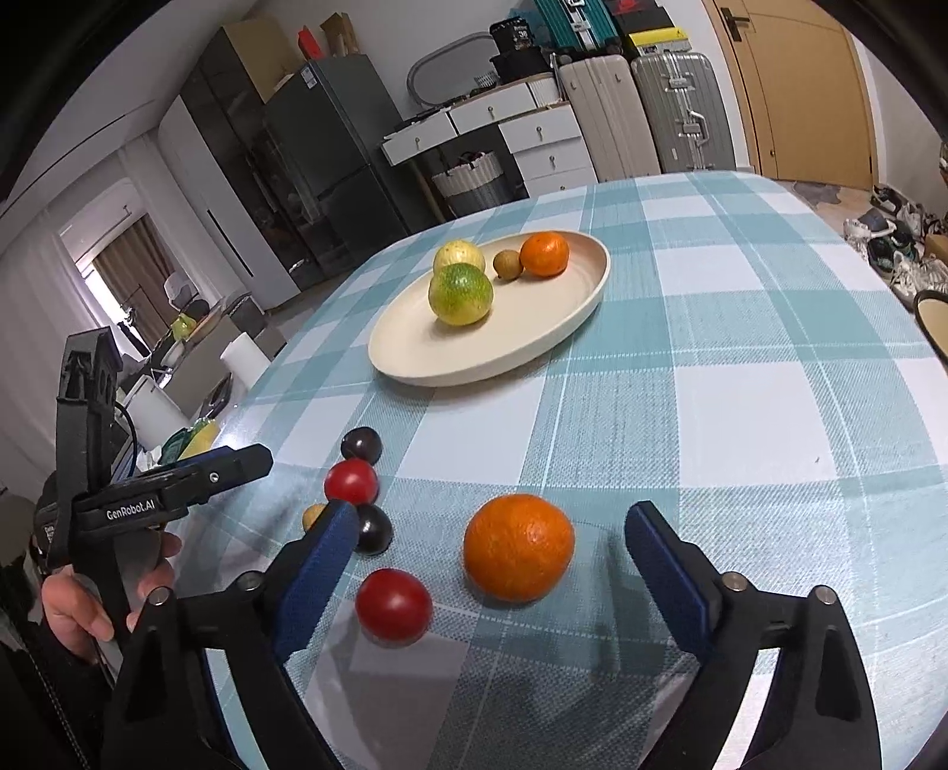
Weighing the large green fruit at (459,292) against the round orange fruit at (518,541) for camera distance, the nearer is the round orange fruit.
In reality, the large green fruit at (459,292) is 0.051 metres wide.
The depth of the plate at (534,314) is 0.272 metres.
